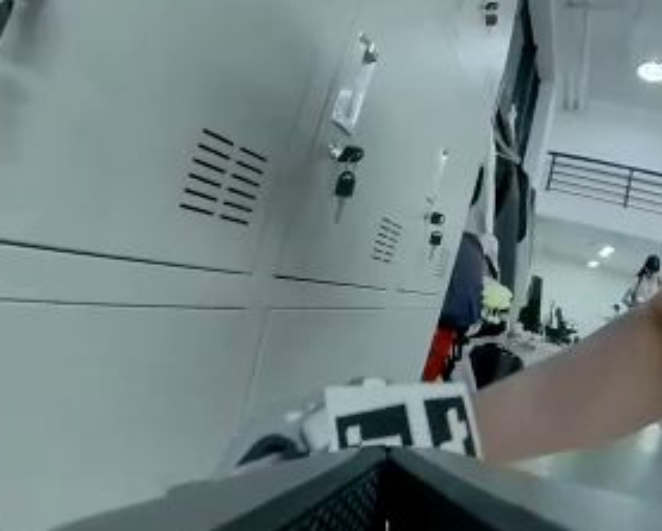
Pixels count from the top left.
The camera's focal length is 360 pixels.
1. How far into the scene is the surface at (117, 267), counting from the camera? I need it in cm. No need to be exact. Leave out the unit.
22
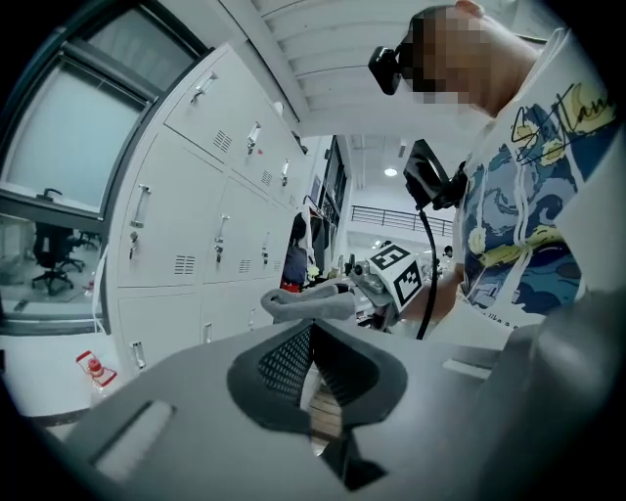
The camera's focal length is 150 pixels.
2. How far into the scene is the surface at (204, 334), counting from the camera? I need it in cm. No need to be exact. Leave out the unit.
46
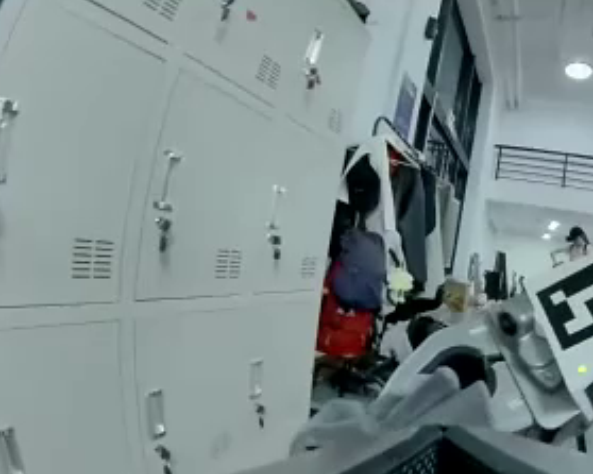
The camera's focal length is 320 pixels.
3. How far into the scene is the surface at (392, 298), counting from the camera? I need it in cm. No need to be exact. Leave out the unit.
139
